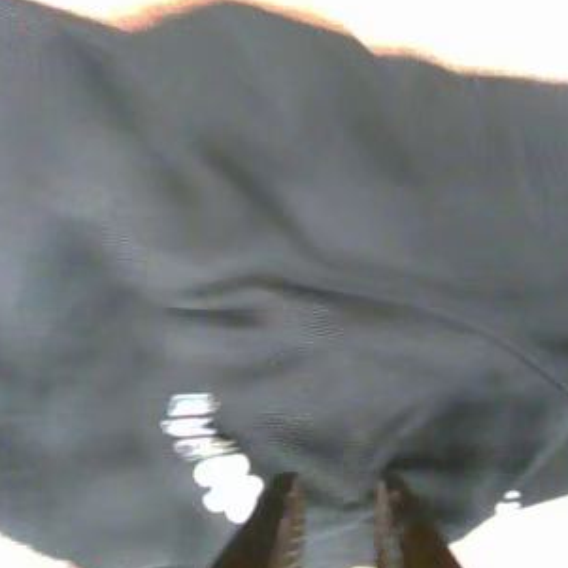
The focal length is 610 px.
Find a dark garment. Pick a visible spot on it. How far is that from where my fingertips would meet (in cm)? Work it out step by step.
Where the fingertips would meet: at (338, 503), depth ≈ 9.5 cm
Dark garment: at (497, 284), depth ≈ 22.6 cm
Forward = object depth - fingertip depth = 22.6 - 9.5 = 13.1 cm
Right of the fingertips ≈ 5.7 cm
Down from the fingertips ≈ -3.5 cm
Total distance = √(forward² + right² + down²) = √(13.1² + 5.7² + (-3.5)²) = 14.7 cm
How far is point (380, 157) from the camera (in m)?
0.205
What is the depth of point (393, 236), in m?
0.211
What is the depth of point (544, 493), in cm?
24.9
